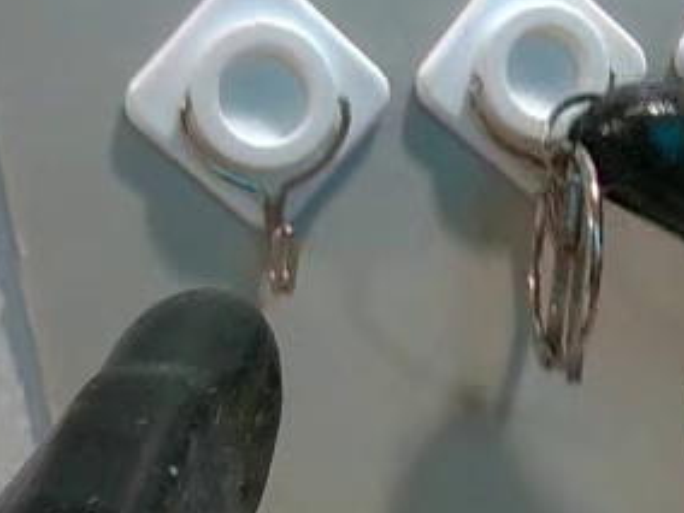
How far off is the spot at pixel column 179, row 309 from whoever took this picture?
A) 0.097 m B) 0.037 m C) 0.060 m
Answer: A
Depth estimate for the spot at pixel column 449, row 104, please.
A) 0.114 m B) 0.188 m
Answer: B
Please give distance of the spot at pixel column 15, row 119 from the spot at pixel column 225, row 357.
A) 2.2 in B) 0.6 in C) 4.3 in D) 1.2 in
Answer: C
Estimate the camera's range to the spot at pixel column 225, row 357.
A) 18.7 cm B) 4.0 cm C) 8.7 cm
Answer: C
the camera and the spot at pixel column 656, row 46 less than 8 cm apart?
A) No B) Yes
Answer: A
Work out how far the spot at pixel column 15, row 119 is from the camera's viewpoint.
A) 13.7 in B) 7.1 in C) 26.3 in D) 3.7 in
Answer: B
